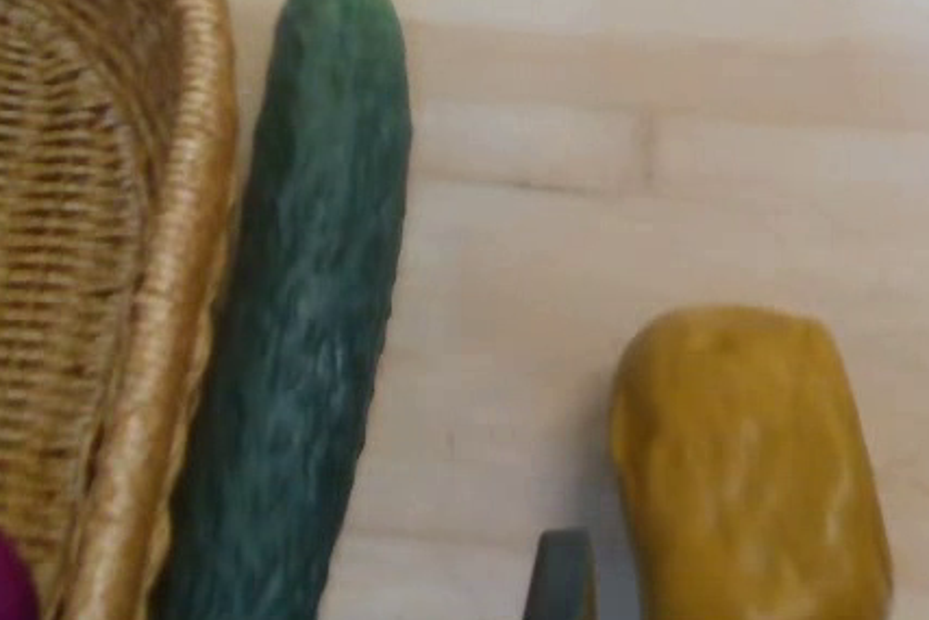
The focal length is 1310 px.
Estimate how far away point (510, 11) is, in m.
0.368
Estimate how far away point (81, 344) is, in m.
0.334
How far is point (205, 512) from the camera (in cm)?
28.5
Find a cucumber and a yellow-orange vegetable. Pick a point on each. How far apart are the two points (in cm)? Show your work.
Cucumber: at (283, 444), depth ≈ 29.0 cm
Yellow-orange vegetable: at (747, 503), depth ≈ 27.5 cm
Difference in the image plane ≈ 10.1 cm
Depth difference = 29.0 - 27.5 = 1.5 cm
Distance = √(difference in the image plane² + depth difference²) = √(10.1² + 1.5²) = 10.2 cm
